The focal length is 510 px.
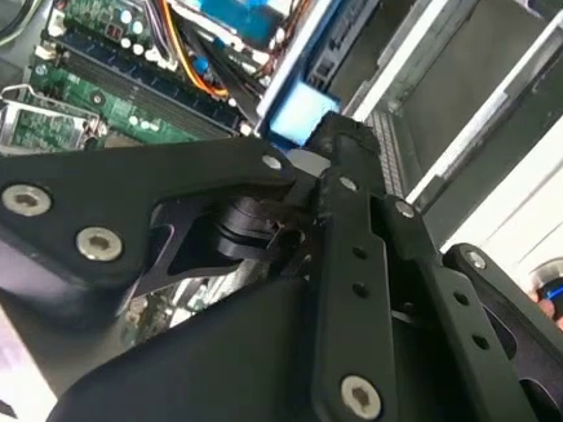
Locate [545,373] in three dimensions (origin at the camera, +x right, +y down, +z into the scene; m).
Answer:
(0.051, 0.032, 0.098)

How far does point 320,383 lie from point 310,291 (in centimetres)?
2.2

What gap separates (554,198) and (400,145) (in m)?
0.180

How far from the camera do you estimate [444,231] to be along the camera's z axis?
231mm

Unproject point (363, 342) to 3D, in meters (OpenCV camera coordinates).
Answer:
(0.011, 0.018, 0.072)

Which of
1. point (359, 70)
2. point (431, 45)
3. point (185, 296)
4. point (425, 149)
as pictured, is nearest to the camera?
point (359, 70)

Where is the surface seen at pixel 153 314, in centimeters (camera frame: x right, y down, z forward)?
(-11.2, 9.0, 46.2)

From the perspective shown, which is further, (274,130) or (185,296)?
(185,296)

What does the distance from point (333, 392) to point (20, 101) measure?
14.95 inches

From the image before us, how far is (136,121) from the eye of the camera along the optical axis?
15.12 inches

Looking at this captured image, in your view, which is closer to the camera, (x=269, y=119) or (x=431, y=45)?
(x=269, y=119)

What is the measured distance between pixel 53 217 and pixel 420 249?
0.246 feet

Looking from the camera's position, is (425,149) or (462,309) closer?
(462,309)

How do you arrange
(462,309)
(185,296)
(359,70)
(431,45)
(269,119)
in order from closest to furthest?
(462,309)
(359,70)
(269,119)
(431,45)
(185,296)

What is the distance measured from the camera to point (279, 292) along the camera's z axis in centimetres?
8.6

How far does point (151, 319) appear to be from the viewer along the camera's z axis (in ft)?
1.505

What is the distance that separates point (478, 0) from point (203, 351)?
329 mm

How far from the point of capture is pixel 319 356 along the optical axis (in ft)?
0.219

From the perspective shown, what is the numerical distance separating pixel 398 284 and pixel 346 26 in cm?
13.1

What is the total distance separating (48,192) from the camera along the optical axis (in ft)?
0.248

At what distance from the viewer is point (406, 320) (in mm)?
94

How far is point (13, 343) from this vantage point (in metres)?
0.068

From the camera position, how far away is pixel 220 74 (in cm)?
30.0
